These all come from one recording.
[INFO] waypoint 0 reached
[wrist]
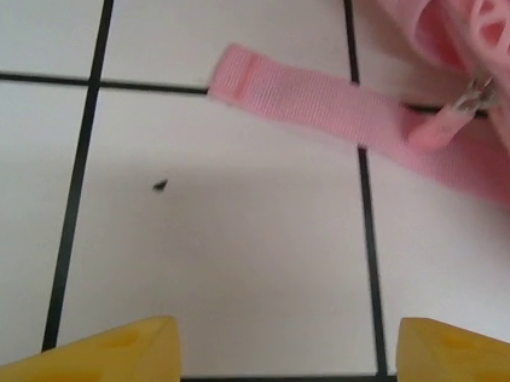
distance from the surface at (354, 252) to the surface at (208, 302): 2.0 inches
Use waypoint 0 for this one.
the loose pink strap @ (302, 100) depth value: 7.1 inches
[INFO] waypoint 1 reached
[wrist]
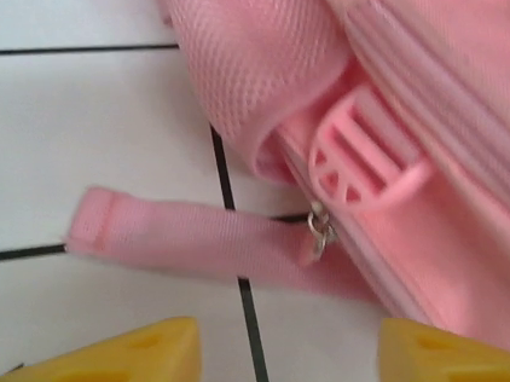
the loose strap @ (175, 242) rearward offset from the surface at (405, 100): 2.1 inches
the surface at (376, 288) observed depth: 5.4 inches
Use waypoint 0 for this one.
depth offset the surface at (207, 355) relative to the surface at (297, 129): -1.3 inches
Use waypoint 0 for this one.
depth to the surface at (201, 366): 5.7 inches
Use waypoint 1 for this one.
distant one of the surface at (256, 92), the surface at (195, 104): The surface at (195, 104)
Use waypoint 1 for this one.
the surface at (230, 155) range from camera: 7.8 inches
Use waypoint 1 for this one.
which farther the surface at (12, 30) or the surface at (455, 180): The surface at (12, 30)
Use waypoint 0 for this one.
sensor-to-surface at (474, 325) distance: 6.2 inches
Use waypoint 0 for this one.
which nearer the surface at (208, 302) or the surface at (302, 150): The surface at (208, 302)
